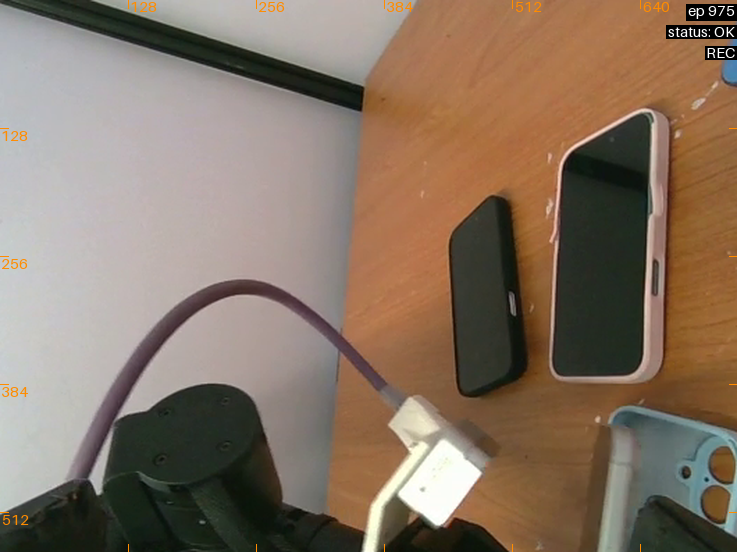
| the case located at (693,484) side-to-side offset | Right by 5.8 inches |
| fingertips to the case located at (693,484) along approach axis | 4.6 inches |
